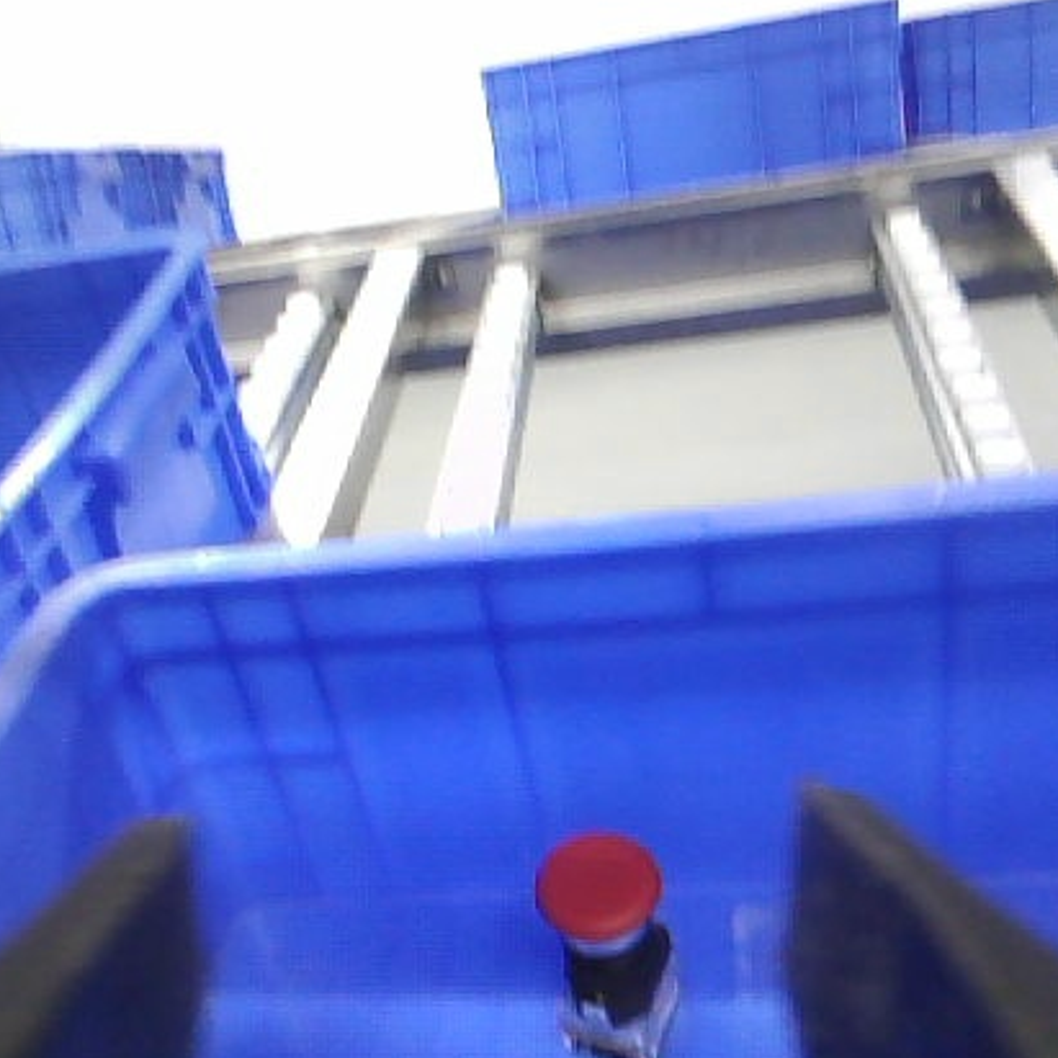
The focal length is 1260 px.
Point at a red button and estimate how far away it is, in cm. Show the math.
Pixel: (603, 876)
Edges: (536, 886), (660, 886)
Span in pixels = 660 − 536 = 124 px
Physical span ≈ 3.8 cm
Distance from the camera = focal length × physical span / span in pixels = 1260 × 3.8 / 124 = 38.6 cm
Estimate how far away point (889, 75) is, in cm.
132.6
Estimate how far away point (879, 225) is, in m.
0.998
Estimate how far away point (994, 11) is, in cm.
161.5
